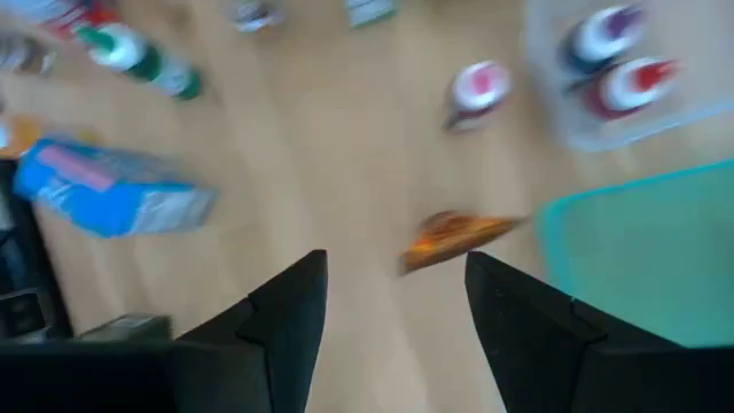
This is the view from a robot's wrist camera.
The horizontal offset in the image from the tool tip to the small orange packet at (452, 239) is 1.8 inches right.
Moving straight along its axis, the tool tip reaches the level of the small orange packet at (452, 239) after 4.9 inches.
